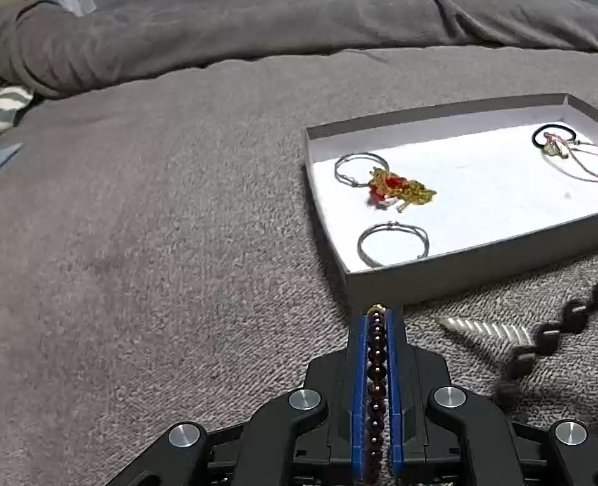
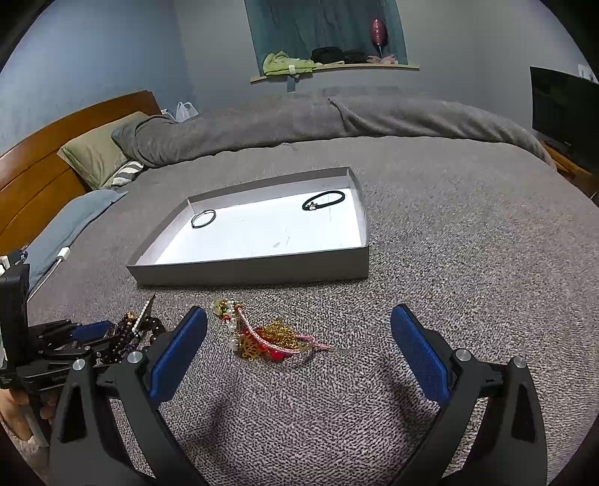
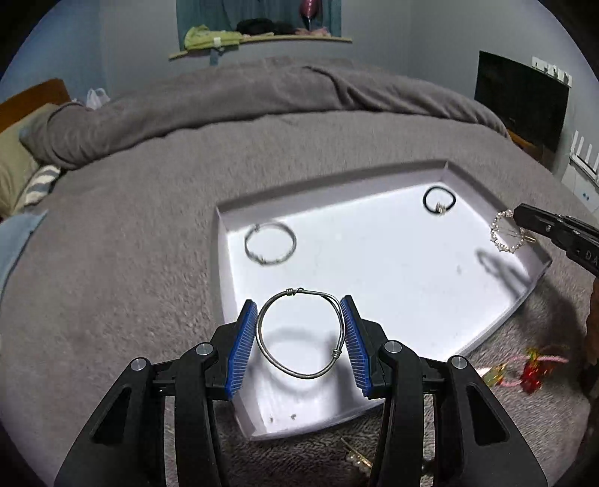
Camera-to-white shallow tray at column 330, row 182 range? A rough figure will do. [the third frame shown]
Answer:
about 0.22 m
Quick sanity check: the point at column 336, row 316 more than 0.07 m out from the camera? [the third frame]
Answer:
yes
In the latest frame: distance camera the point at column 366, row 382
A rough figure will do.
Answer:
about 0.06 m
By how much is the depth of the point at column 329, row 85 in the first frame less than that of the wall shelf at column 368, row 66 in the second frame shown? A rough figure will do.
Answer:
1.05 m
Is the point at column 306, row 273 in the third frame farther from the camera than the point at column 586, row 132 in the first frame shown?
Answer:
no
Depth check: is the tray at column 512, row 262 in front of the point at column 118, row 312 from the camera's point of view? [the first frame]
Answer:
yes
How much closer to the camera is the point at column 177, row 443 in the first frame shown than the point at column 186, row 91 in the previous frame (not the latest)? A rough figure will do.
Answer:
1.67 m
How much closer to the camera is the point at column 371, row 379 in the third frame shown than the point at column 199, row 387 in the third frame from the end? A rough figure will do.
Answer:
0.13 m
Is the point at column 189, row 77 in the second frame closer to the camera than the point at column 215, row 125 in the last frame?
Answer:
no
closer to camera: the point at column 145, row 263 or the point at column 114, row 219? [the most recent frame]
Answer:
the point at column 145, row 263
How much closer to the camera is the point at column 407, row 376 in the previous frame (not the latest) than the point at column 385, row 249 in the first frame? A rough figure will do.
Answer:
0.13 m
